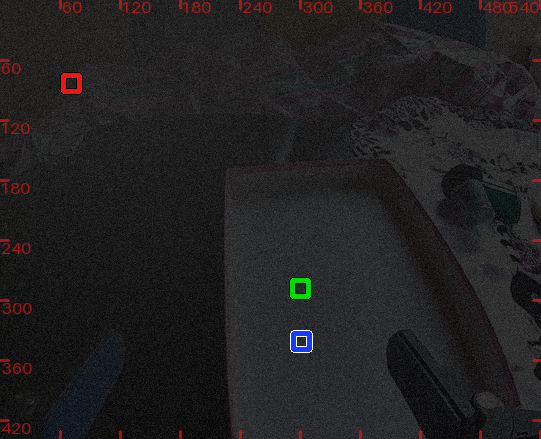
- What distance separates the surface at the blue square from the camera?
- 8.7 inches
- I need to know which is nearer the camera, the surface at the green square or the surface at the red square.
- the surface at the green square
